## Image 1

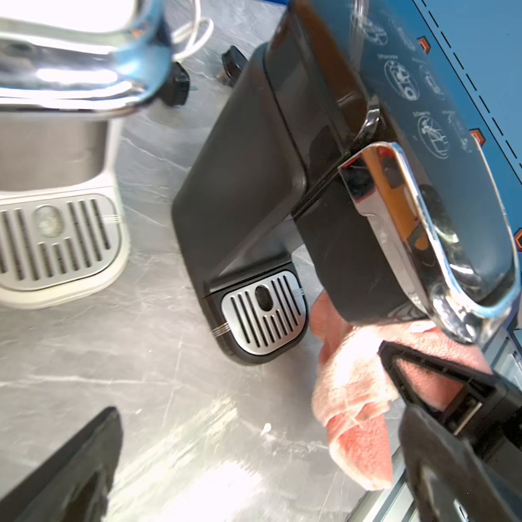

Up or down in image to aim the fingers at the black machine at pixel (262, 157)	Up
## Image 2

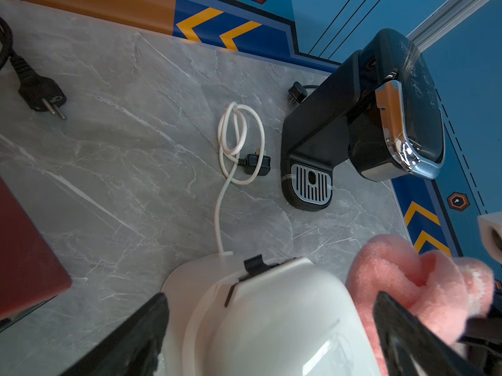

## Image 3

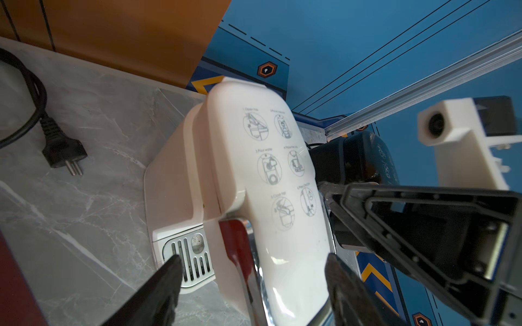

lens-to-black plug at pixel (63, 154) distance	22.3 centimeters
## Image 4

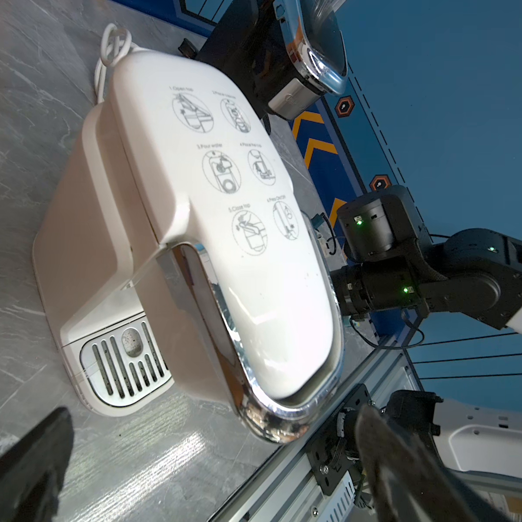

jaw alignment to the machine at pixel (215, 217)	Left 0.1 centimeters, then up 4.2 centimeters
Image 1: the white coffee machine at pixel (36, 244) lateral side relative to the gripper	Left
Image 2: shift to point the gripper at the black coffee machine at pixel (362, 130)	Right 12.3 centimeters, then up 2.1 centimeters
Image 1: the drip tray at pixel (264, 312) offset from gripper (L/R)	Right 0.1 centimeters
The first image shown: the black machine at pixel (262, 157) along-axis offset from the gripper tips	13.5 centimeters
